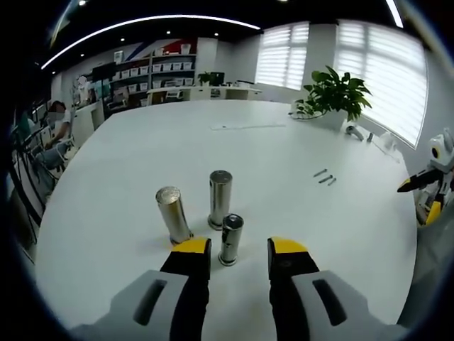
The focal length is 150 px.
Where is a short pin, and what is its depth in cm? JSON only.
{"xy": [232, 233], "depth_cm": 9.0}
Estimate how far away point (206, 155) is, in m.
0.288
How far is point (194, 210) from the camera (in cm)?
17.4
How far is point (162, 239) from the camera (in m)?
0.134
